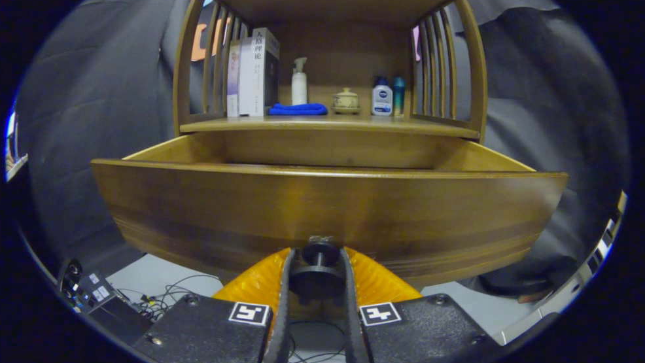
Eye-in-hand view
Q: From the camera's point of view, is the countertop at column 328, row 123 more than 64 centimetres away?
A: No
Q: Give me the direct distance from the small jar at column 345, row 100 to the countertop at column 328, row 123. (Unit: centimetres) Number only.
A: 27.5
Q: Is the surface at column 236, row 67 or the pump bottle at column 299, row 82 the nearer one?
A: surface at column 236, row 67
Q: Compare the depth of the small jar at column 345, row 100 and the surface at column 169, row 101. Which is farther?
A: surface at column 169, row 101
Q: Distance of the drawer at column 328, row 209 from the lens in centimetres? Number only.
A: 13.6
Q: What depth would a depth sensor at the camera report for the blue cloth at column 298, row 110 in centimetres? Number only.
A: 46.2
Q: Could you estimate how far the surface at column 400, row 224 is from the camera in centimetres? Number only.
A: 14.0
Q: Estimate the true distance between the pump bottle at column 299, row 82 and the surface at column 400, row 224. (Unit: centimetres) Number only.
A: 53.4
